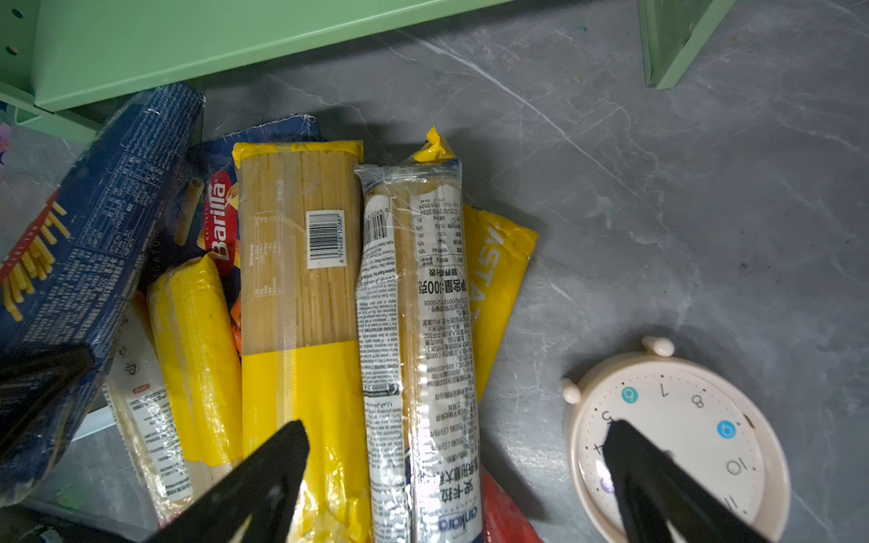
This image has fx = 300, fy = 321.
Horizontally, the gripper falls on this side of the yellow-banded bag located at (301, 376) in the photo: right
With respect to the clock located at (696, 423), the fingertips show up on the left side of the frame.
